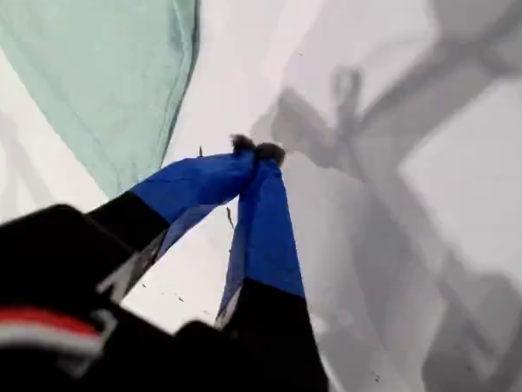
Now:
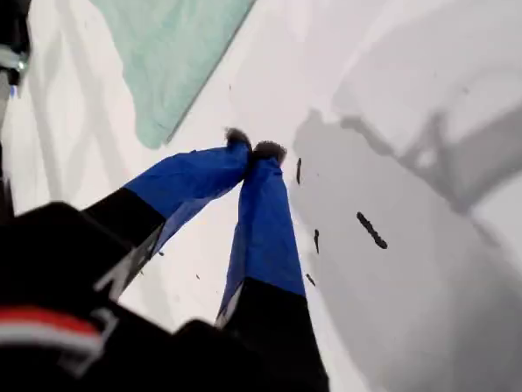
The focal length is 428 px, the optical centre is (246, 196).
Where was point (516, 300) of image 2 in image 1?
[373, 191]
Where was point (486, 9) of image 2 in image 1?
out of view
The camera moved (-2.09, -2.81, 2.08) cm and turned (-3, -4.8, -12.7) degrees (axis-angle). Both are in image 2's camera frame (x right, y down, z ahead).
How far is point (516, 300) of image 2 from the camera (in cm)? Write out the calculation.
In image 1: (373, 191)
Lens distortion: small
With the camera's turn undone = (373, 191) rotated by (3, 4.8, 12.7) degrees = (413, 201)
Parallax in x = 413 − 516 = -103 px
Pixels from centre = 413 − 246 = 167 px
Depth = (focal length × move right − pixels from centre × move ahead) / parallax = (428 × (-2.09) − 167 × 2.08) / (-103) = (-894.52 − 347.36) / (-103) = -1241.88 / (-103) = 12.1 cm
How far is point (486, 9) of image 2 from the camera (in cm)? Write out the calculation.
In image 1: out of view, so can't triangulate
Depth by eye ≈ 11.4 cm
